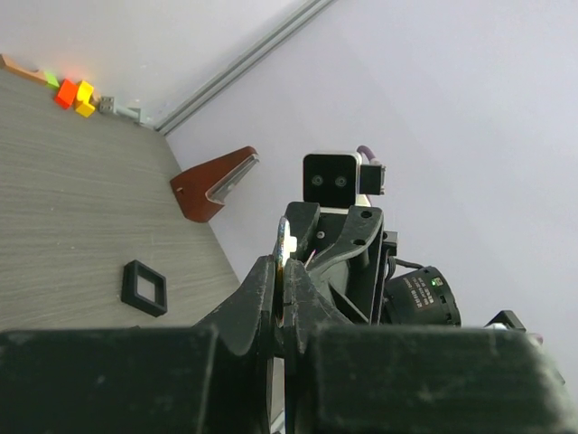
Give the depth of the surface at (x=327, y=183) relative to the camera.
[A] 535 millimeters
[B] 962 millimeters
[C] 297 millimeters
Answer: C
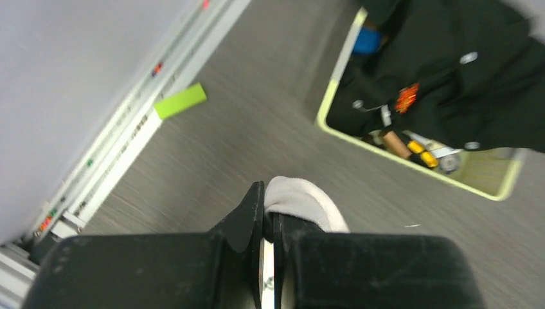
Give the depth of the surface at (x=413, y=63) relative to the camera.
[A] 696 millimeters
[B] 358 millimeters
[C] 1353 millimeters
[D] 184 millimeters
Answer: B
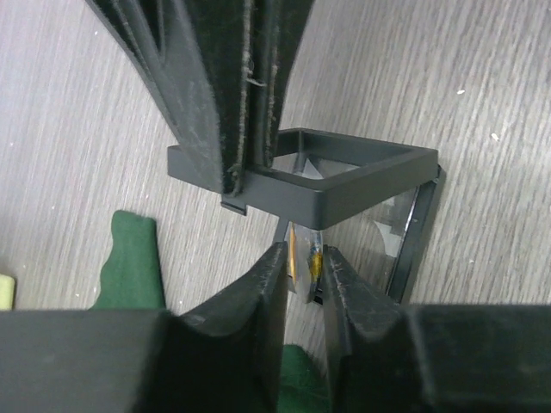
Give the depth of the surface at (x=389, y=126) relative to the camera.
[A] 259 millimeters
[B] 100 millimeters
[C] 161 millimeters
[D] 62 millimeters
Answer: C
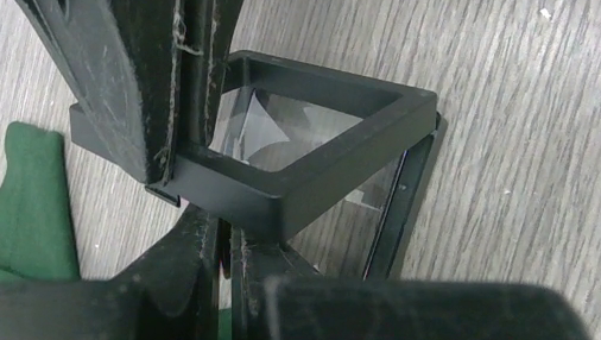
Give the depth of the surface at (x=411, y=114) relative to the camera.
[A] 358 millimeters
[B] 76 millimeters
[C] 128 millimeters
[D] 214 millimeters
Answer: C
